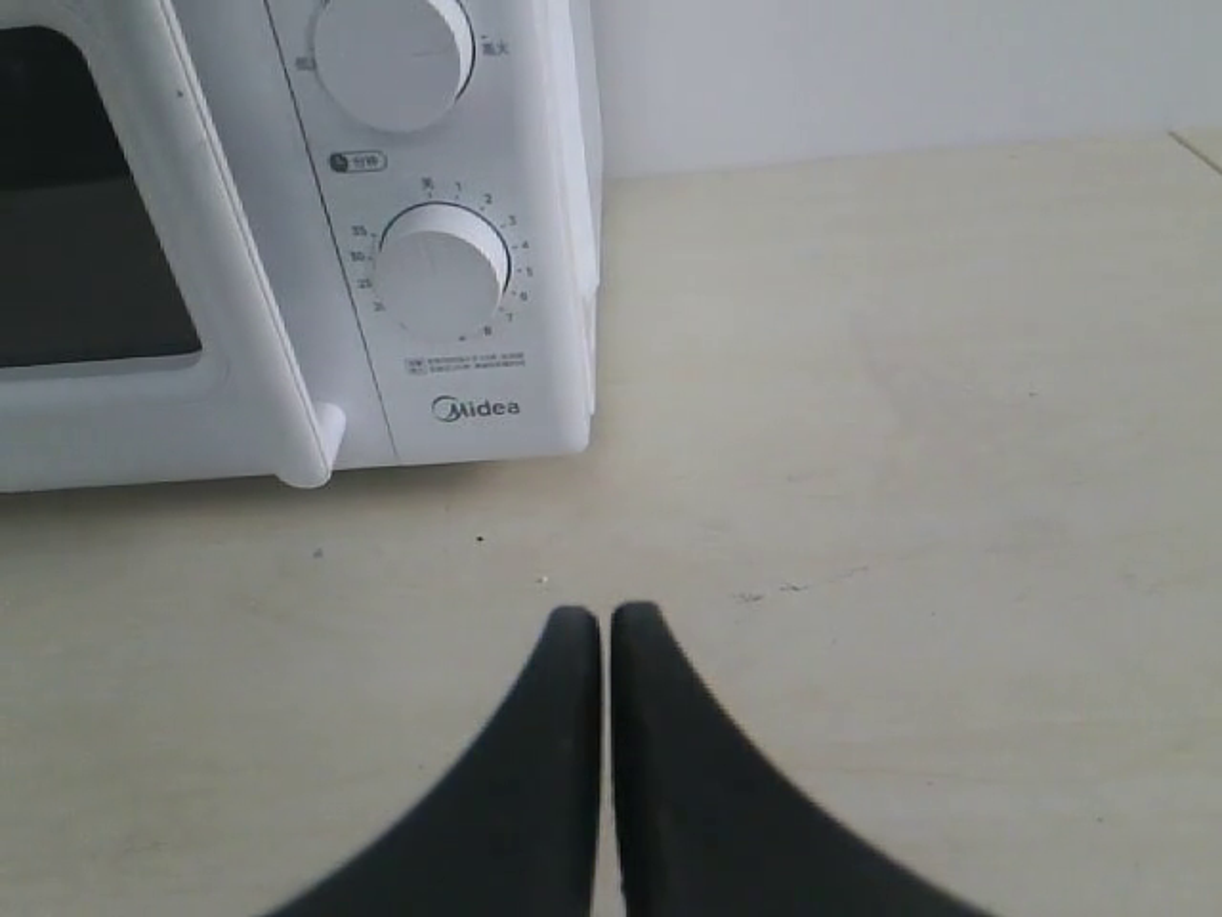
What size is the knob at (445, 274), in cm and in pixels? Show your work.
Actual span ≈ 4.7 cm
Edge pixels: (395, 217), (486, 320)
Span in the image = sqrt((486 - 395)^2 + (320 - 217)^2) = 137 px
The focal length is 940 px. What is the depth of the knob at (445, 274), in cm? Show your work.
Depth = focal length * actual span / span in the image = 940 * 4.7 / 137 = 32.2 cm
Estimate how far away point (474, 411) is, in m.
0.38
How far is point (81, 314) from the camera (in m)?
0.37
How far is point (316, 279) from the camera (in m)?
0.34
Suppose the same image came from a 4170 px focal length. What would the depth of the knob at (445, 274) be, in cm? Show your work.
Depth = focal length * actual span / span in the image = 4170 * 4.7 / 137 = 143.1 cm
